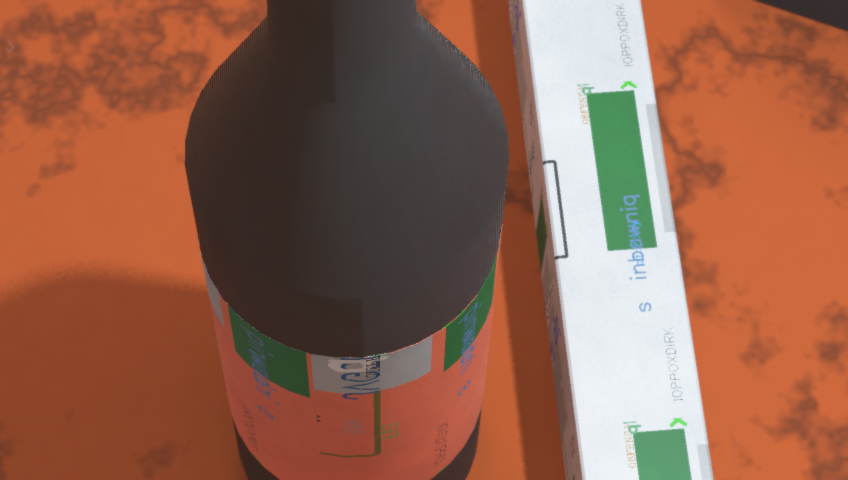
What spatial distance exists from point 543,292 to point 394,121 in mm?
241

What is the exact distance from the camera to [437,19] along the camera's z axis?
2.394 feet

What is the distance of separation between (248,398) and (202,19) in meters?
0.20

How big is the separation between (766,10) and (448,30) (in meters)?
0.11

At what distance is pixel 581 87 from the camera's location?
0.67 m

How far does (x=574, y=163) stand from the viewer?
65.8 cm

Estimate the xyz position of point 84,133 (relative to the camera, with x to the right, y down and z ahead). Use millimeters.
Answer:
(-113, -35, 709)

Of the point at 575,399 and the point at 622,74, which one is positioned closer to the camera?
the point at 575,399

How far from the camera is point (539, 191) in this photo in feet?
2.21

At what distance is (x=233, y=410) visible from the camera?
609 mm

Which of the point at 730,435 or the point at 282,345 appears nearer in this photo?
the point at 282,345

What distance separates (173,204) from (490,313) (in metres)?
0.17

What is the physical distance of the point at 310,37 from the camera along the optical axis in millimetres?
425

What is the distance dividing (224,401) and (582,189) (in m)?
0.13

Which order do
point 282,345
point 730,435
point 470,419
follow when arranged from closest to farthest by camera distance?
point 282,345, point 470,419, point 730,435

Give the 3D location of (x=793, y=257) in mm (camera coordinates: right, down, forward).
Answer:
(120, 6, 693)

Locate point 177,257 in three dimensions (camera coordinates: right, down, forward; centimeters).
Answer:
(-8.0, 0.6, 69.0)

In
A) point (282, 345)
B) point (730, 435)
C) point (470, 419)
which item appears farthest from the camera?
point (730, 435)

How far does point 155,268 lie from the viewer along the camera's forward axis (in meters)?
0.69

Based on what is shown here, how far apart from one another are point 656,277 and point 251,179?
8.09 inches

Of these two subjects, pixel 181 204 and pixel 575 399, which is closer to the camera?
pixel 575 399

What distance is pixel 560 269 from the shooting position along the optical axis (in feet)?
2.11

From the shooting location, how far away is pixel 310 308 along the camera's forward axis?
0.49 meters
